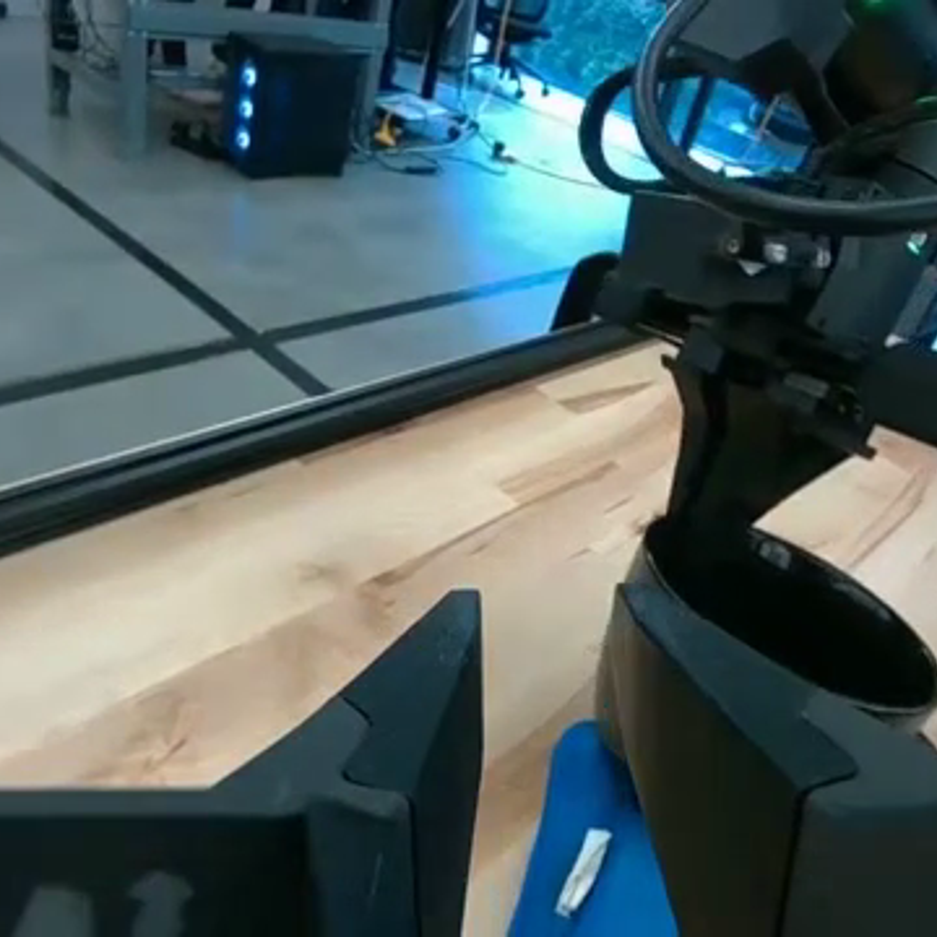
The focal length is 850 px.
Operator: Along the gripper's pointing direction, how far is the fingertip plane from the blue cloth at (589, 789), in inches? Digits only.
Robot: 6.5
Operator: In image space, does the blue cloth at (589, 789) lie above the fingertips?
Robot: no
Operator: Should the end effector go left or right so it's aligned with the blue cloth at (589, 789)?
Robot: right
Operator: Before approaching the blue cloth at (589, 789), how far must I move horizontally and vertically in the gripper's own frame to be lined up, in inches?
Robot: 1.4 to the right, 6.6 down
